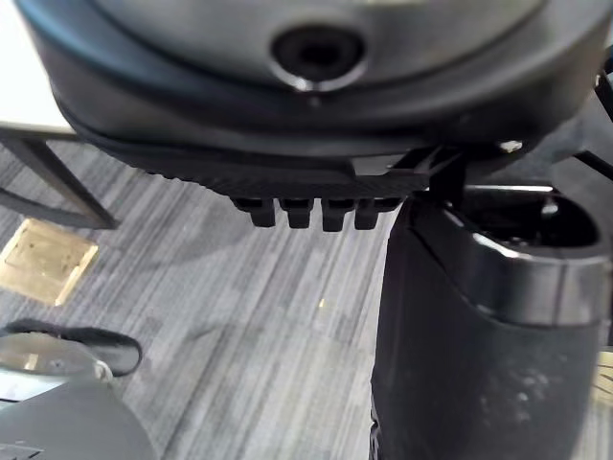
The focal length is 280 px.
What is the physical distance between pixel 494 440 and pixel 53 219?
0.70m

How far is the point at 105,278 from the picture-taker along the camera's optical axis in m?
0.54

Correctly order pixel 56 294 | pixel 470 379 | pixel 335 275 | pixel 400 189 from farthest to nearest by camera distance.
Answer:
pixel 335 275 → pixel 56 294 → pixel 400 189 → pixel 470 379

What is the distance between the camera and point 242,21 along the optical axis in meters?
0.04

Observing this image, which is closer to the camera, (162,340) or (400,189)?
(400,189)

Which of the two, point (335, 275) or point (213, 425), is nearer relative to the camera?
point (213, 425)

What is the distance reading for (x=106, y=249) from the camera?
1.783 feet

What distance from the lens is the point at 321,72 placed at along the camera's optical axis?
0.141 ft

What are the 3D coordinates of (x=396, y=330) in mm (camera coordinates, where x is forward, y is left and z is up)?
(71, -19, -21)

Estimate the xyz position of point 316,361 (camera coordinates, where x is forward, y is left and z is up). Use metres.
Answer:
(0.662, 0.004, -0.268)

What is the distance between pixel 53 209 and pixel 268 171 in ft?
2.17

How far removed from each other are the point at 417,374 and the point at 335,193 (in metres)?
0.05

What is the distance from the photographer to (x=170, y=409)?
54.1 cm

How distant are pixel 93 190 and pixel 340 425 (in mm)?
722

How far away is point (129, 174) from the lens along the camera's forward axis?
22.50 inches

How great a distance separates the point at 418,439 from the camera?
0.202 feet

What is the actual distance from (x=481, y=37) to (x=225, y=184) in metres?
0.06

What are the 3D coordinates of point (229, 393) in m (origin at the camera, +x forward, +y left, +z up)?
(0.582, 0.180, -0.299)

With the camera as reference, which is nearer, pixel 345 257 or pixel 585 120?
pixel 585 120

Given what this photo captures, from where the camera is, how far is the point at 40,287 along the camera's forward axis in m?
0.50

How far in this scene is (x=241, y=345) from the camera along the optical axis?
0.60 metres

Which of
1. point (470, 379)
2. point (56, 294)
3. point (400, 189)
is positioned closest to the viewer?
point (470, 379)

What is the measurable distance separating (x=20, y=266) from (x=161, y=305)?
0.783ft
